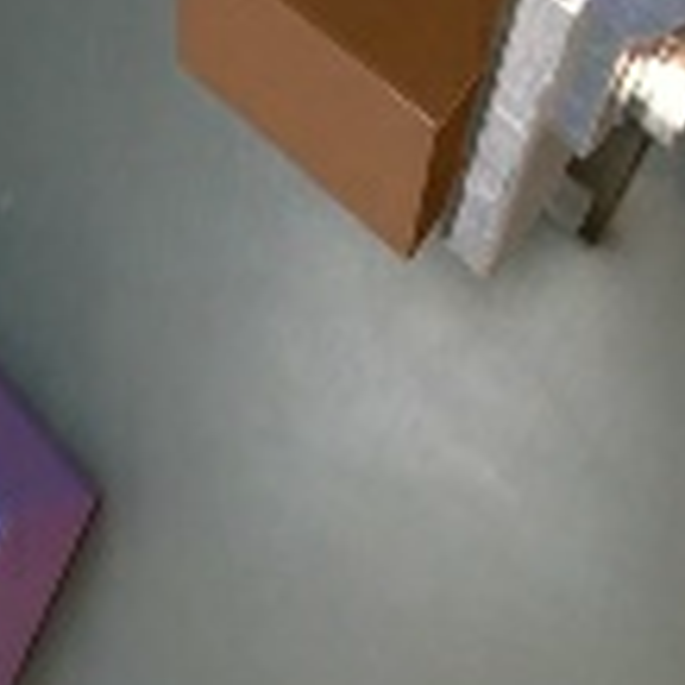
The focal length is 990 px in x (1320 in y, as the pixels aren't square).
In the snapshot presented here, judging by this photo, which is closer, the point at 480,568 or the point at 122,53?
the point at 480,568

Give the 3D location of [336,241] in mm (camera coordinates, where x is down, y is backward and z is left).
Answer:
(-21, -271, 2)

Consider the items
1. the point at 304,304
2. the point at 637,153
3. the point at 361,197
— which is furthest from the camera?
the point at 304,304

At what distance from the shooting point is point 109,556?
0.291 m

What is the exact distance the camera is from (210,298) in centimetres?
28.1

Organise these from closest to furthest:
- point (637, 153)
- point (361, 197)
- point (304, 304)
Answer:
1. point (361, 197)
2. point (637, 153)
3. point (304, 304)

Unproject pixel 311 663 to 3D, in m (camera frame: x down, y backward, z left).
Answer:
(0.063, -0.273, 0.009)

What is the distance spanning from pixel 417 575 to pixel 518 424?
3.9cm

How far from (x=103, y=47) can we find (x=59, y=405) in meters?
0.083

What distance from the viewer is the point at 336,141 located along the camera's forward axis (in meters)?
0.187

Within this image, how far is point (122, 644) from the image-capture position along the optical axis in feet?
0.949

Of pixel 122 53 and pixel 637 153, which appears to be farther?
pixel 122 53

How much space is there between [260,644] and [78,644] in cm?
5.8

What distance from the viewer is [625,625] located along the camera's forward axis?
0.251 m

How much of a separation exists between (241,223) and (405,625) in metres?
0.092

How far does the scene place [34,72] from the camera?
0.298 m

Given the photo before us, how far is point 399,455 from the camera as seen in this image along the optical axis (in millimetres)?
266

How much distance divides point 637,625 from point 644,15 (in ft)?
0.546

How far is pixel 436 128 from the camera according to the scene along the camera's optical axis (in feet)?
0.554

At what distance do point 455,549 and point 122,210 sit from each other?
0.391 ft

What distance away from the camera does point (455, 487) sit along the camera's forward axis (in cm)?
26.2

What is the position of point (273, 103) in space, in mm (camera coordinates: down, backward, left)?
(-36, -193, 14)

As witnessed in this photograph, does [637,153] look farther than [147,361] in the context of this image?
No
